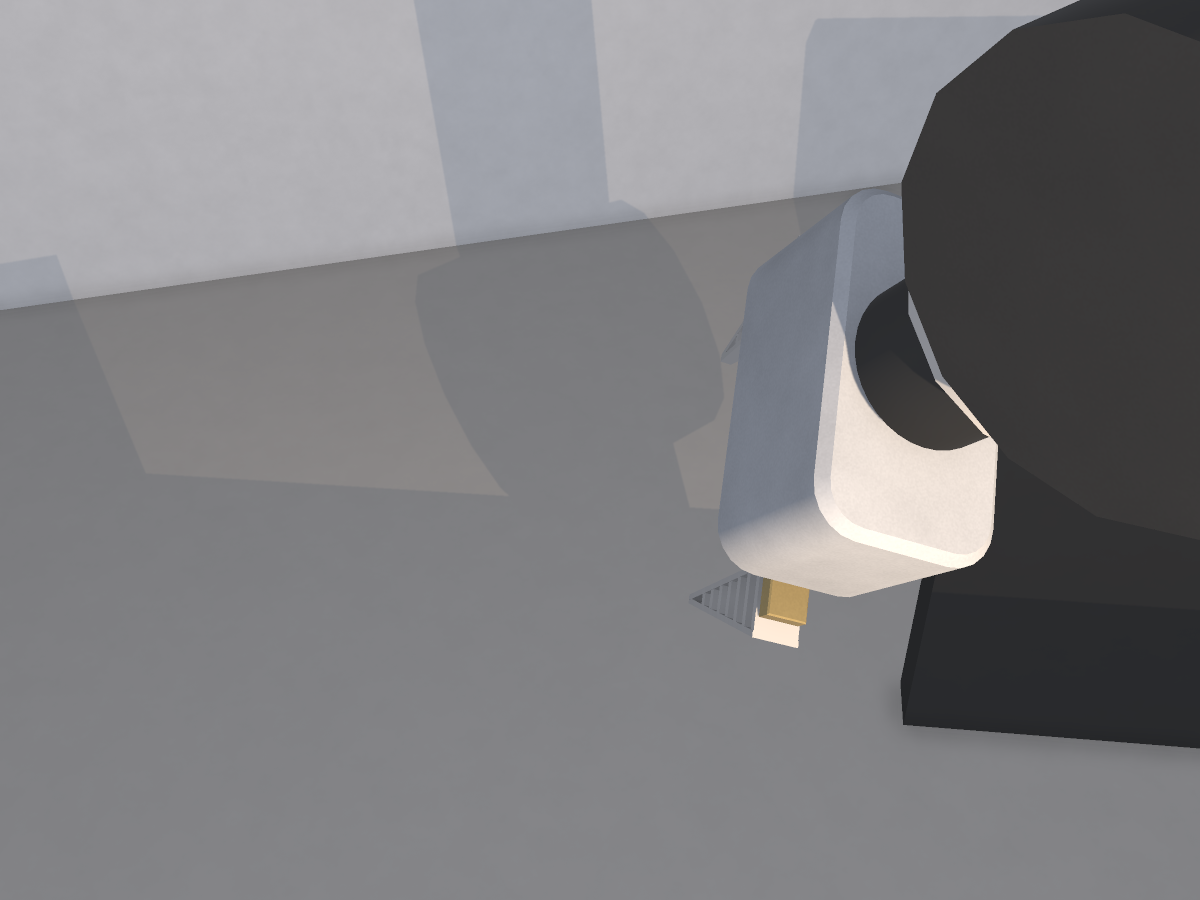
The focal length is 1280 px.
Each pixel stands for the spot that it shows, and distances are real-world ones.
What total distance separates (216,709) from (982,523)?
1792 mm

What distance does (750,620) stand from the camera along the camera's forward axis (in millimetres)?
403

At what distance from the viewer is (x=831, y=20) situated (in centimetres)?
272.7

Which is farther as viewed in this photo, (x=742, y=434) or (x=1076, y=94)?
(x=742, y=434)

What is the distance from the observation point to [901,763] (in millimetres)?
1854

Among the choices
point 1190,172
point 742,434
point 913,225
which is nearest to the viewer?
point 1190,172

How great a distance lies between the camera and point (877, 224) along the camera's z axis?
1.195 feet

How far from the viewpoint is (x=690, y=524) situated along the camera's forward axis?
7.296ft

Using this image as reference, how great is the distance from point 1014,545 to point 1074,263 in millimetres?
1466

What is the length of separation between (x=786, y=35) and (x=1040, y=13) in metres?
0.586

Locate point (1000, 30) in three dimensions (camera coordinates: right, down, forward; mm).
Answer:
(884, -926, 2828)

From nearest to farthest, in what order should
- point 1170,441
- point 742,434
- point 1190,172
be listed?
point 1190,172
point 1170,441
point 742,434

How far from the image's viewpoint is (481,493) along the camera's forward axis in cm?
229.7

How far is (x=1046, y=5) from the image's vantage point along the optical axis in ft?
9.225

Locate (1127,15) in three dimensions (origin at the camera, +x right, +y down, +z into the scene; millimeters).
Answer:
(84, -69, 204)

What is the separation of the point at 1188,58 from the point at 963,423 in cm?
14.0

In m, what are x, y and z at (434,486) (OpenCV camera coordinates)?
(-0.299, 0.066, 2.314)

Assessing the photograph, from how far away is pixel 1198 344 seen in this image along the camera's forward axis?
8.66 inches

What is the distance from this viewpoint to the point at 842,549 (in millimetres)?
348

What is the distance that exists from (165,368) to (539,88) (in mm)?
964

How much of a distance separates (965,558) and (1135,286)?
0.447ft

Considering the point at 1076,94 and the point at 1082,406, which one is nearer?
the point at 1076,94

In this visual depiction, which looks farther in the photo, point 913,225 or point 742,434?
point 742,434
